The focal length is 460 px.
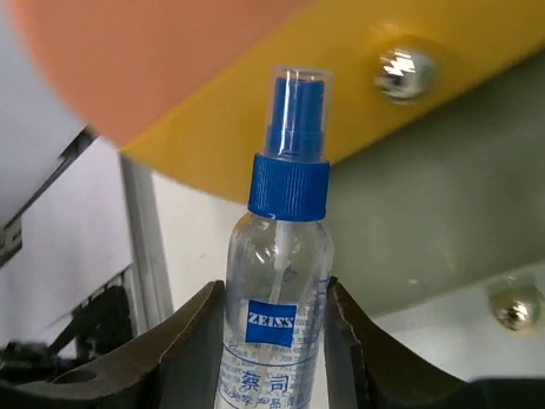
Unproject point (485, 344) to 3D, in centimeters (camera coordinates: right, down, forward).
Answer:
(11.6, 7.6, 23.9)

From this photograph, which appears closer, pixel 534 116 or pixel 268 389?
pixel 268 389

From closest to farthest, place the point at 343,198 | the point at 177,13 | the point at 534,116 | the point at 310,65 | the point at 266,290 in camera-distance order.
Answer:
the point at 266,290 → the point at 177,13 → the point at 310,65 → the point at 534,116 → the point at 343,198

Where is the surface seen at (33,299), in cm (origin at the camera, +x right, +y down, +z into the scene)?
(-30.0, 12.0, 58.3)

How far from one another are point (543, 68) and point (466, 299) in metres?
0.139

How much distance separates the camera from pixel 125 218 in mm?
494

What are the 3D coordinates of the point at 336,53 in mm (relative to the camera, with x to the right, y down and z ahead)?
(23, -53, 166)

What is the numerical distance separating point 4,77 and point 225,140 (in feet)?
1.353

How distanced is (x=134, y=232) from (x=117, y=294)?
67 millimetres

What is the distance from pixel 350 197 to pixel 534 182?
11.7 cm

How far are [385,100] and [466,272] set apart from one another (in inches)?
4.87

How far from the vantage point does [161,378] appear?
0.073m

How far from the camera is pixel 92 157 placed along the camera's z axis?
576 mm

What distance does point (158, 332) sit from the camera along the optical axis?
0.098 metres

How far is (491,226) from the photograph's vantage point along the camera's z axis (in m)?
0.254

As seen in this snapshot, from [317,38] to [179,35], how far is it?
45mm

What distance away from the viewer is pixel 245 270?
129mm

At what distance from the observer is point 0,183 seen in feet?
2.030

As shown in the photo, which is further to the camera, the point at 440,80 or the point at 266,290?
the point at 440,80

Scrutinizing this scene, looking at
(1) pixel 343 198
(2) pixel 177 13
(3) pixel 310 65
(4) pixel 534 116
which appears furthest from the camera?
(1) pixel 343 198

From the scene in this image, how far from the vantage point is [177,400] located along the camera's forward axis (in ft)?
0.260

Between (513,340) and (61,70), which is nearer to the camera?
(61,70)

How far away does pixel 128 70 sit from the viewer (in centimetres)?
16.1
